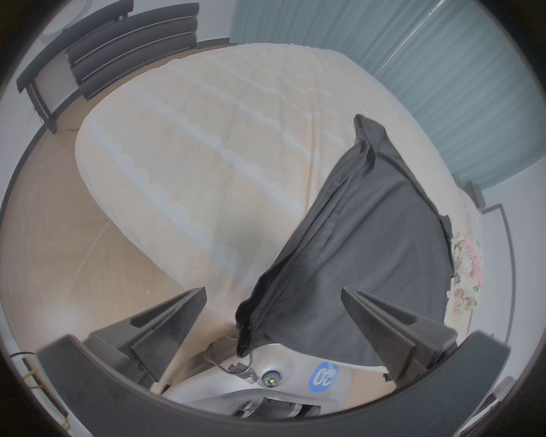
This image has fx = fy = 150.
Seen from the camera, the spot at <218, 287> lies at a depth of 0.112 m.
The additional distance from the camera to the spot at <394, 200>, beyond the spot at <173, 275>, is 0.102 m.
The spot at <218, 287> and the spot at <221, 185> sit about 0.090 m from each other.
Seen from the camera, the spot at <178, 270> lies at a depth of 0.106 m.
